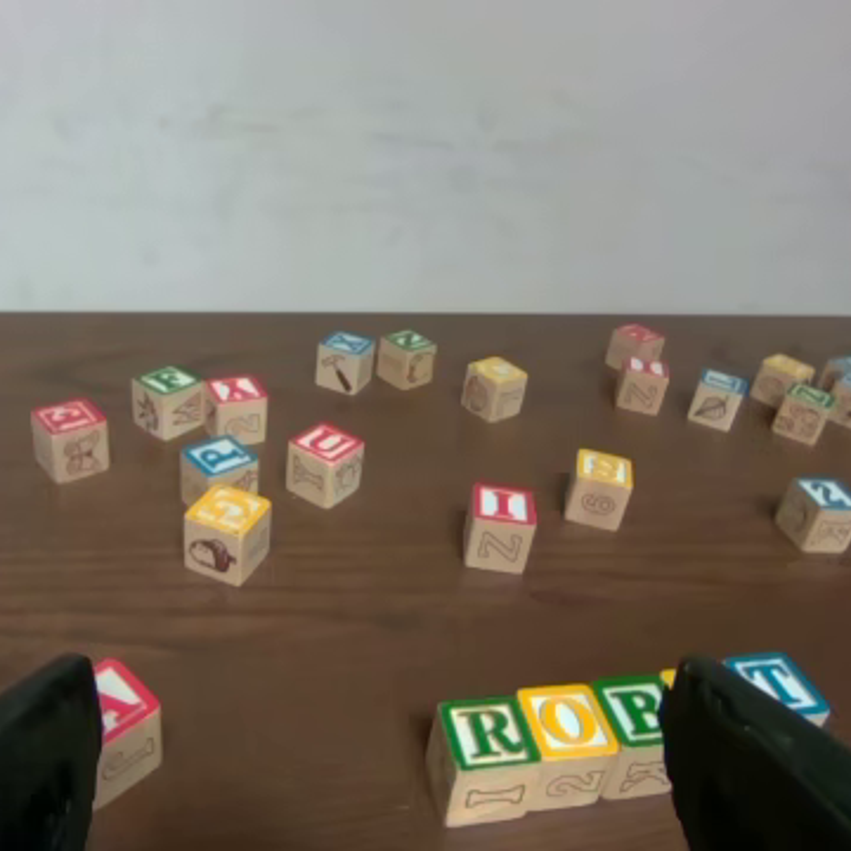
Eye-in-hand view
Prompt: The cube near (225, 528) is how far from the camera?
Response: 338 millimetres

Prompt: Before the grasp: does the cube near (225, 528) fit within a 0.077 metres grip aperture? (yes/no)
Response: yes

